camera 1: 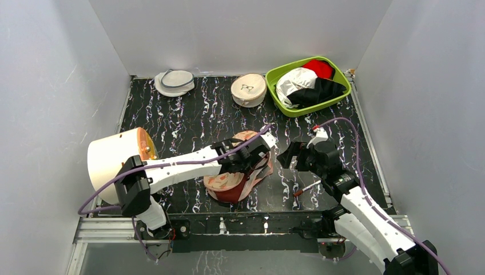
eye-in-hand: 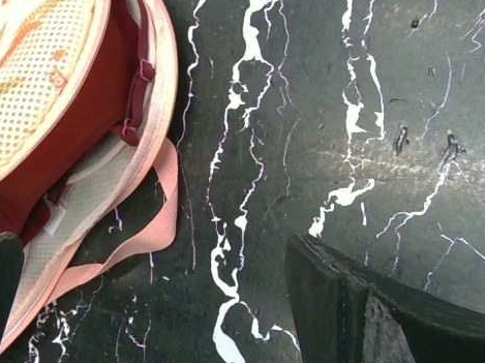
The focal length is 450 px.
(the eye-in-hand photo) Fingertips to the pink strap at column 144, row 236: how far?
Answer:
12.6 cm.
